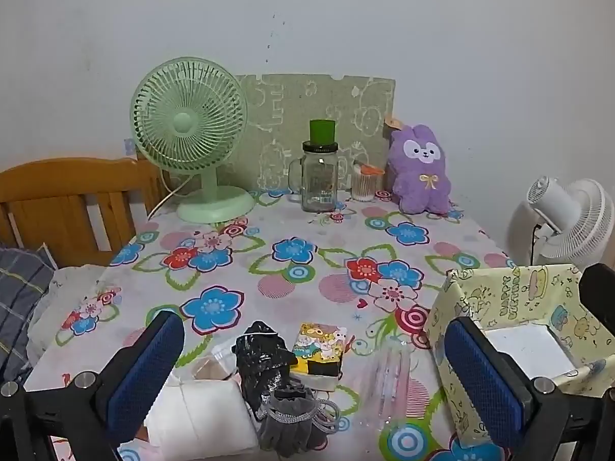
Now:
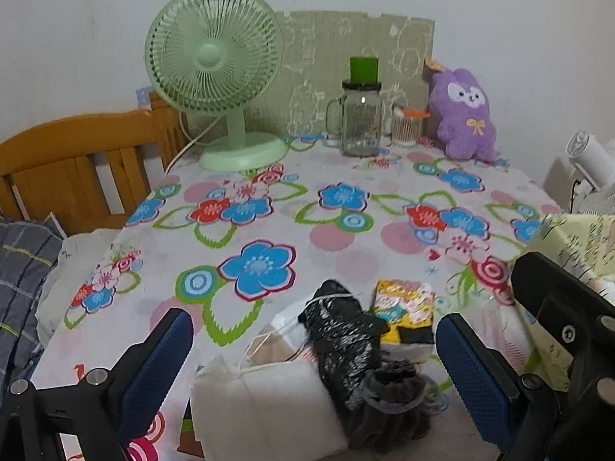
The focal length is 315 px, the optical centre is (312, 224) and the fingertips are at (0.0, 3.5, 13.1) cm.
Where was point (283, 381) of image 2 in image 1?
[211, 392]
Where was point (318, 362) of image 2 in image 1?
[241, 382]
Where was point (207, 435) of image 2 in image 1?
[153, 425]
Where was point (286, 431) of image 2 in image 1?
[210, 428]
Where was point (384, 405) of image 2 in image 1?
[279, 416]
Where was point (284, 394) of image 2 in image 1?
[209, 400]
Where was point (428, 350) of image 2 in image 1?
[333, 381]
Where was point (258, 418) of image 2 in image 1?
[189, 416]
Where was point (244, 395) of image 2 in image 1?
[180, 398]
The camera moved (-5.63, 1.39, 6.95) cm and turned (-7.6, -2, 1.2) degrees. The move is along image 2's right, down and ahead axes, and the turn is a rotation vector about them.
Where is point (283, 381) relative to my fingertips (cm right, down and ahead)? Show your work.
Same point in image 1: (211, 392)
Lens distortion: too large to triangulate
Estimated depth ≈ 17.7 cm
Right of the camera ≈ -1.8 cm
Down from the camera ≈ 9.7 cm
From the fingertips = (right, down, depth) - fingertips = (-1.8, 9.7, 17.7) - (0.0, 3.5, 13.1) = (-1.8, 6.2, 4.6) cm
Between the fingers? no
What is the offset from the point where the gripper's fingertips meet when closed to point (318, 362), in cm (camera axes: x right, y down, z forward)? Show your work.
Same point in image 1: (241, 382)
Lens distortion: too large to triangulate
Estimated depth ≈ 20.7 cm
Right of the camera ≈ 0.4 cm
Down from the camera ≈ 9.7 cm
From the fingertips = (right, down, depth) - fingertips = (0.4, 9.7, 20.7) - (0.0, 3.5, 13.1) = (0.4, 6.2, 7.6) cm
Between the fingers? no
